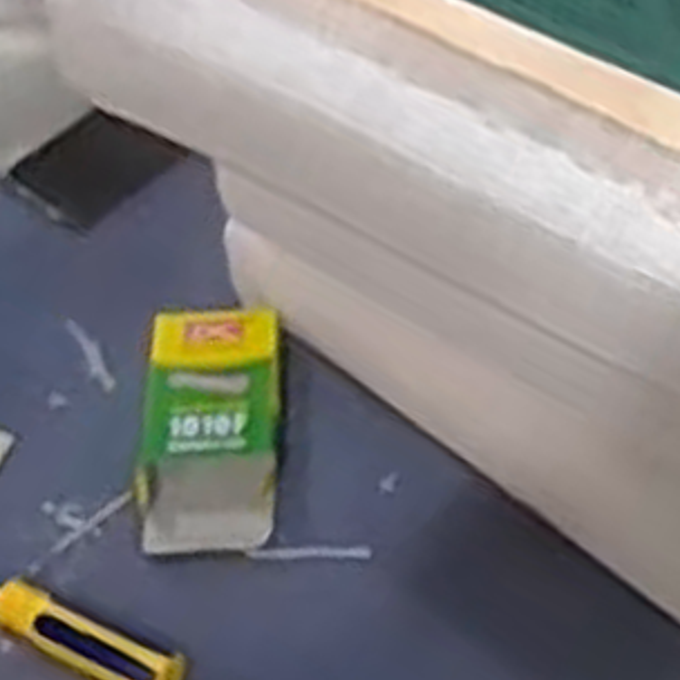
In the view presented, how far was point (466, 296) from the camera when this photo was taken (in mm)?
774

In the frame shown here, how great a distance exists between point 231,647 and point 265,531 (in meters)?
0.068

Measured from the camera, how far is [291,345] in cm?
106.3

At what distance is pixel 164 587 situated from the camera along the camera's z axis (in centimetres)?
98.6

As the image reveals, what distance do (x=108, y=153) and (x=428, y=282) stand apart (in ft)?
1.487

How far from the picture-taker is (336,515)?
990 millimetres

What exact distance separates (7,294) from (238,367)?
0.627 feet

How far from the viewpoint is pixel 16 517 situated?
1.014m

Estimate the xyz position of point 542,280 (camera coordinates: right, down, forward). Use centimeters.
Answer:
(8.8, -2.6, 70.8)

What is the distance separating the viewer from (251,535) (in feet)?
3.230

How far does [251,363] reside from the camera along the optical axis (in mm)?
1042

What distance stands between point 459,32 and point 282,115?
0.307 feet

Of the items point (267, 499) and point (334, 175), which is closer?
point (334, 175)

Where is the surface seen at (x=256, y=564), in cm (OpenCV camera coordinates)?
(-4.8, 13.0, 97.8)

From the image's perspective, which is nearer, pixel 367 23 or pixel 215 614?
pixel 367 23

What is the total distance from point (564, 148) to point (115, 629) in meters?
0.406

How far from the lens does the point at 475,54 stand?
0.744 m

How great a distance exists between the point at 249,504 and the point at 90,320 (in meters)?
0.192

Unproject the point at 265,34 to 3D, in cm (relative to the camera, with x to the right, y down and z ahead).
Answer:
(-3.6, -14.6, 77.7)

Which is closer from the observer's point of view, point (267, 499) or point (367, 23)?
point (367, 23)

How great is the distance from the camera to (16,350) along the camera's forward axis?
1.095 m
